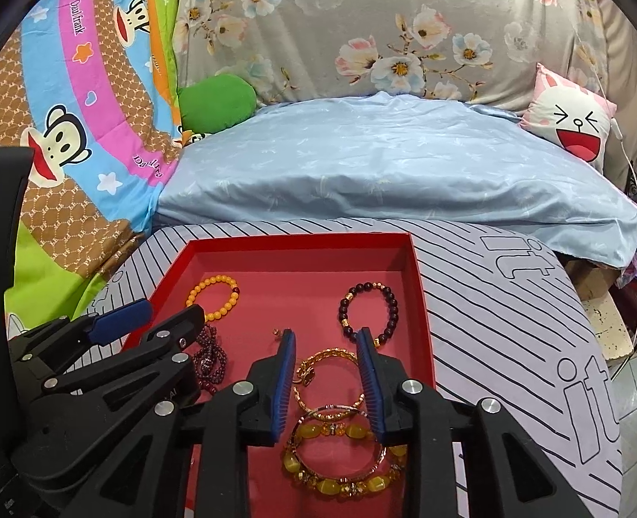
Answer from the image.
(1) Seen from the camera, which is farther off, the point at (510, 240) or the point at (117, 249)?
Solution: The point at (117, 249).
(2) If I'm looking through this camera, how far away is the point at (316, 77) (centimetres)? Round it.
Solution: About 93 cm.
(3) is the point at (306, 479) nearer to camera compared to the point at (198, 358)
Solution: Yep.
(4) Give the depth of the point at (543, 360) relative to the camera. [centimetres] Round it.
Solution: About 16 cm.
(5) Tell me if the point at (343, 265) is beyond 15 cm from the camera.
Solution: Yep.
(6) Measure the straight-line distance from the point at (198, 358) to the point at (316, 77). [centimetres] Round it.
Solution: About 113 cm.
